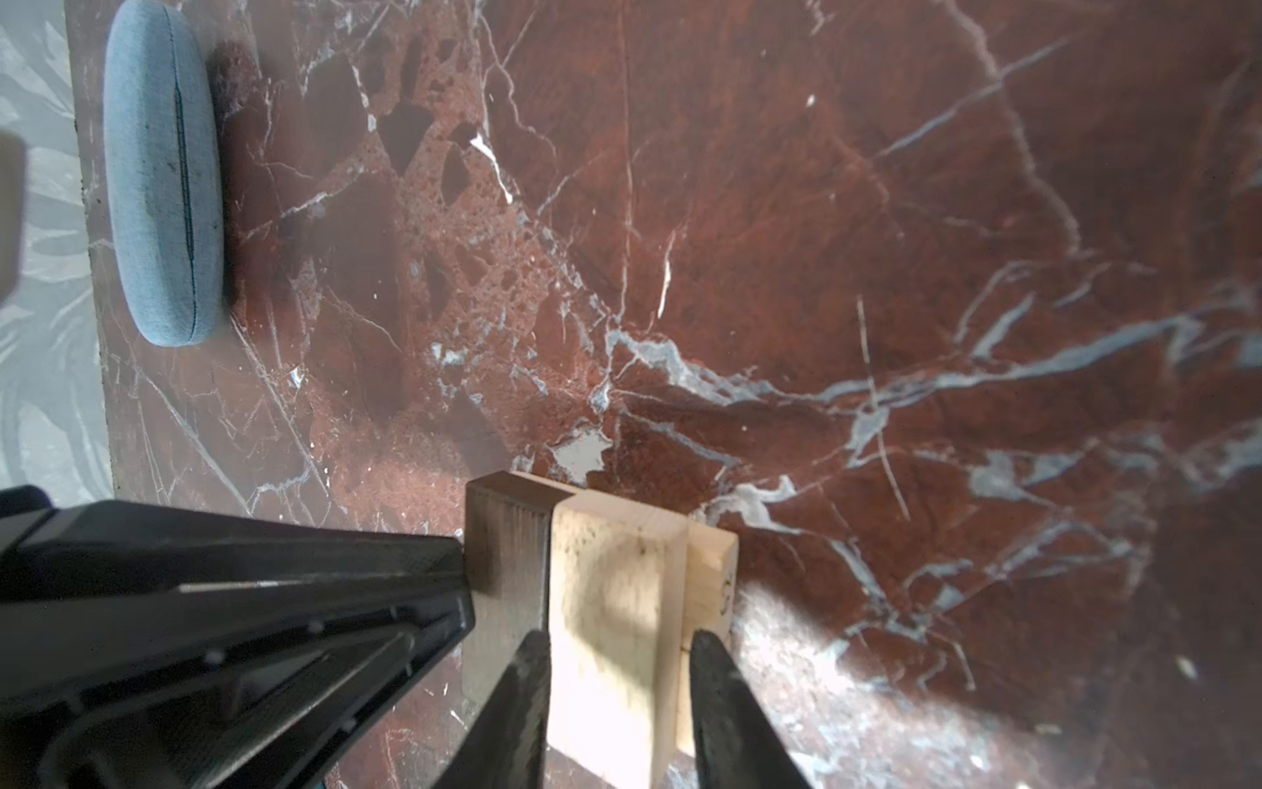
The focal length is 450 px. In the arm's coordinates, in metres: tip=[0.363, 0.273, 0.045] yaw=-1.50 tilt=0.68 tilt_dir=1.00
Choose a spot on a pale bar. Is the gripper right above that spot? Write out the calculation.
Pale bar: pixel (615, 567)
Spot straight below the gripper: (620, 641)
Offset right in the picture: about -0.001 m
Offset up in the picture: about 0.016 m
Picture right, in the arm's axes = (cos(yaw), sin(yaw)) = (cos(-1.50), sin(-1.50)) = (0.071, -0.997)
Picture up, in the arm's axes = (-sin(yaw), cos(yaw)) = (0.997, 0.071)
Move = offset right * picture right + offset up * picture up = -0.001 * (0.071, -0.997) + 0.016 * (0.997, 0.071) = (0.016, 0.002) m
Target = tip + move = (0.363, 0.273) + (0.016, 0.002) = (0.379, 0.275) m
Distance to move = sqrt(0.016^2 + 0.002^2) = 0.016 m
Lined up (within 0.02 m)? 0.016 < 0.02, so yes
